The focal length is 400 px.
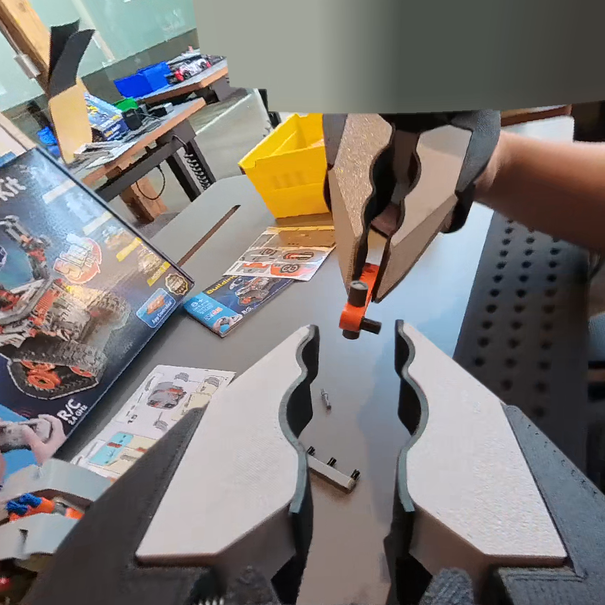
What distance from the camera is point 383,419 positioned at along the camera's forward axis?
0.316m

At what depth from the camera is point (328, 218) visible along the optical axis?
2.161 feet

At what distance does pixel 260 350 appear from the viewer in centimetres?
45.7

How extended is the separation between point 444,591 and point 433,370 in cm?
5.9

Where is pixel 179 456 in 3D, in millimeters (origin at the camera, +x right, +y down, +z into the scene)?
(-25, 32, 82)

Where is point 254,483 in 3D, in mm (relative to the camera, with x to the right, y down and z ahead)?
(-9, 35, 73)

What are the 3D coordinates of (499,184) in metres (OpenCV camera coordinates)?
(0.157, -0.092, 0.310)

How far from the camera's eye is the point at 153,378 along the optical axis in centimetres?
49.3

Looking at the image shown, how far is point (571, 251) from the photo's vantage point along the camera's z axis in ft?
1.172

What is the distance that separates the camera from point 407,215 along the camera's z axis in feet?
0.617

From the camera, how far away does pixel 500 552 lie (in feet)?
0.177

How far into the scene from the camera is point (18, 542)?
213 millimetres

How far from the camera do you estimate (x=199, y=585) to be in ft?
0.188
